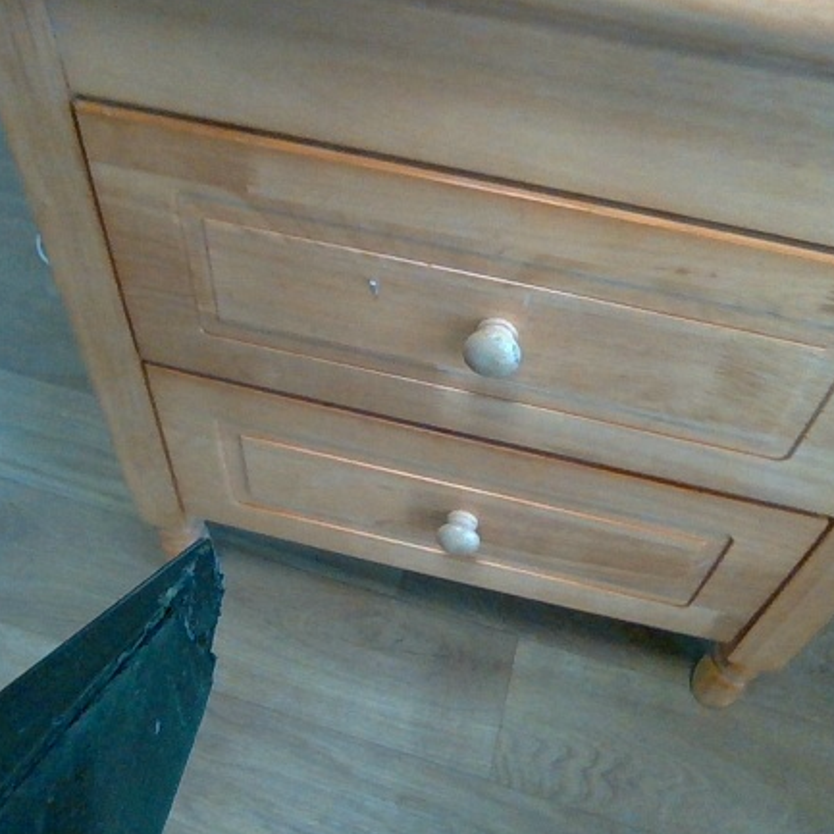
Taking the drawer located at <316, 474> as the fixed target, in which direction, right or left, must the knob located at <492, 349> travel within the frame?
left

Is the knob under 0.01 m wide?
no

